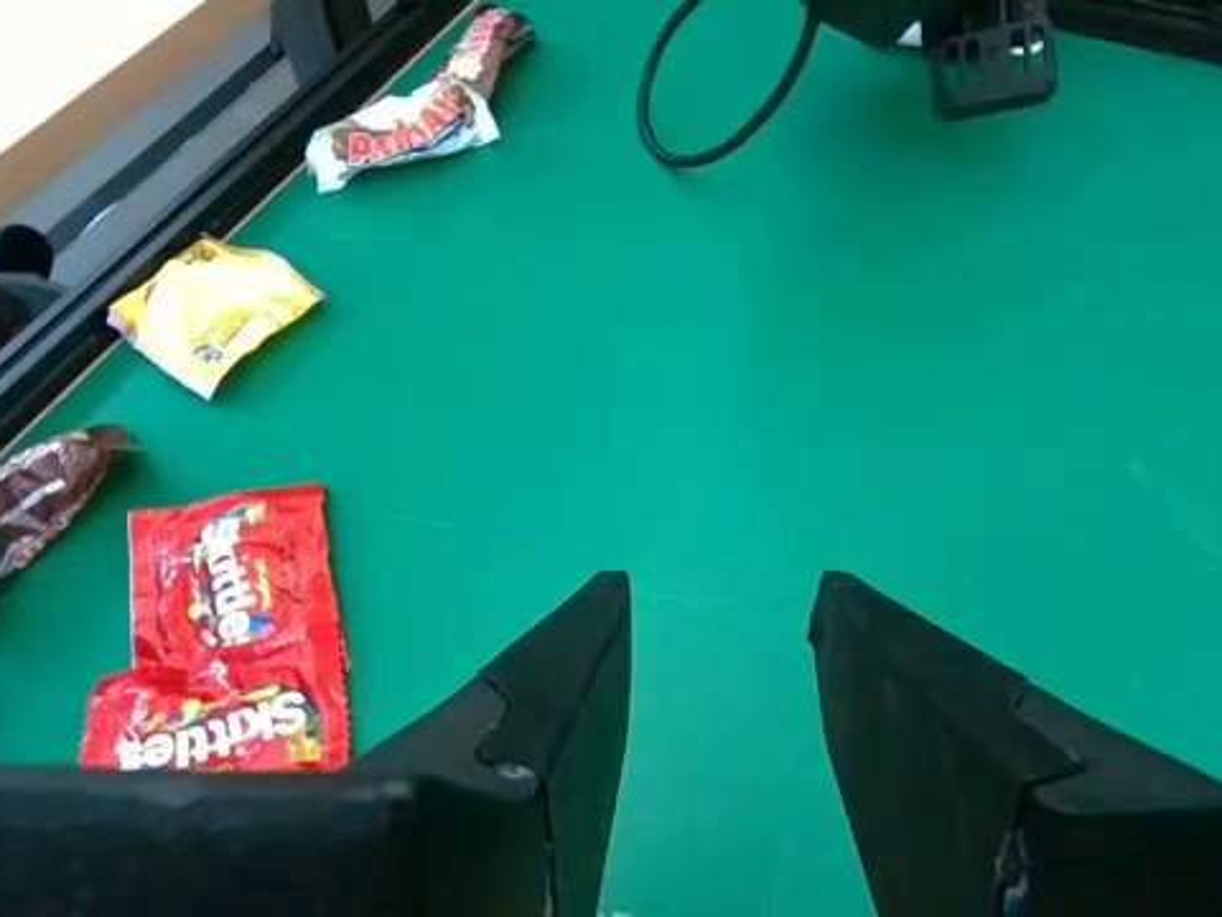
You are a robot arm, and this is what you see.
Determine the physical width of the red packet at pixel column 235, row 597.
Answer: 7.2 centimetres
